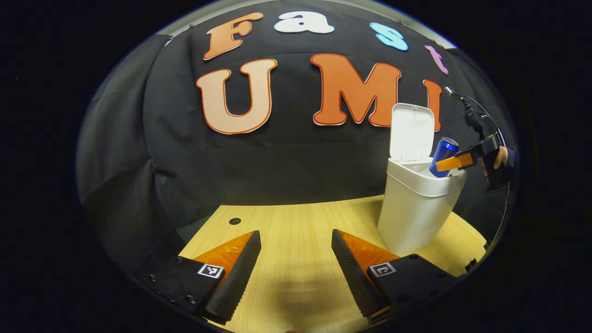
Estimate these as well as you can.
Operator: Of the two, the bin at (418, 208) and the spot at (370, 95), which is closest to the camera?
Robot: bin at (418, 208)
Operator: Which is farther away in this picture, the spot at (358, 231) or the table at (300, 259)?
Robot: spot at (358, 231)
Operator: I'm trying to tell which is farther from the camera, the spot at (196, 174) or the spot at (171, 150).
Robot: spot at (196, 174)
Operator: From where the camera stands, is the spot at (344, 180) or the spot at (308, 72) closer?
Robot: spot at (308, 72)
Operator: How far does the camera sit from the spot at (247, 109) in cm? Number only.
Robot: 42.6
